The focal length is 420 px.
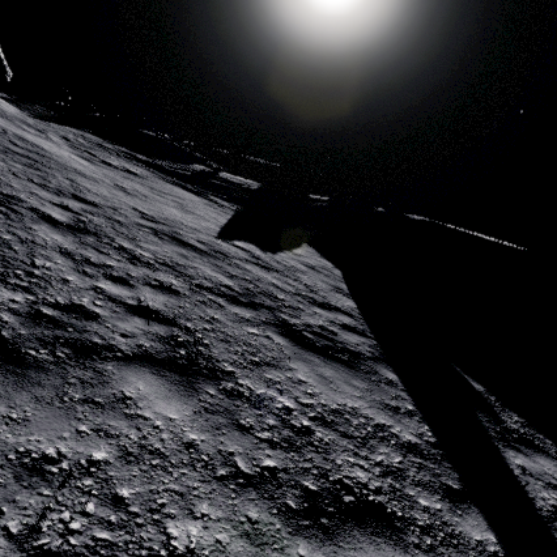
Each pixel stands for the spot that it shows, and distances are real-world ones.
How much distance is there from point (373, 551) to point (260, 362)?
2.54 meters

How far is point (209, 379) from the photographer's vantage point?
423cm

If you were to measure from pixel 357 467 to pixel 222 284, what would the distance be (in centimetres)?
436

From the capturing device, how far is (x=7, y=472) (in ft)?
7.84

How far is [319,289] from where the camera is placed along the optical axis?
9994 millimetres

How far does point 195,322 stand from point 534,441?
5417 millimetres

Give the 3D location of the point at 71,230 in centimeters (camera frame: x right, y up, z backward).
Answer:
(-338, 75, -697)

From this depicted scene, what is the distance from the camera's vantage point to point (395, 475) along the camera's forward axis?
389cm

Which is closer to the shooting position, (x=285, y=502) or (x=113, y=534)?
(x=113, y=534)

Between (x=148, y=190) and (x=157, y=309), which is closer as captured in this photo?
(x=157, y=309)

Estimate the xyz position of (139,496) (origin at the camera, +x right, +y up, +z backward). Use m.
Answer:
(-0.89, -1.39, -2.57)

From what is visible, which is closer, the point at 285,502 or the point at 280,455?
the point at 285,502

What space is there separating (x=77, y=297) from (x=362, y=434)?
3.56 metres

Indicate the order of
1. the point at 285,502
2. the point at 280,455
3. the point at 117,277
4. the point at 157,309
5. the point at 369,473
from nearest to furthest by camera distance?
the point at 285,502, the point at 280,455, the point at 369,473, the point at 157,309, the point at 117,277

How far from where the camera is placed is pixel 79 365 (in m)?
3.63

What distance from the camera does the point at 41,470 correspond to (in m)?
2.49

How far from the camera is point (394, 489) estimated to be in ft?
12.0

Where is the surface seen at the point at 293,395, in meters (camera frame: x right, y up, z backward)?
(0.17, -1.32, -4.60)

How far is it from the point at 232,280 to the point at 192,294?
1.58 metres

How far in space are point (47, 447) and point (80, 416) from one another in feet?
1.28

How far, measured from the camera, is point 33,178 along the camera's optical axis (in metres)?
9.21

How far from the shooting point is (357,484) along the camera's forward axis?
3537 mm

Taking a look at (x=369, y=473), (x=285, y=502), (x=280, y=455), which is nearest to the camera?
(x=285, y=502)
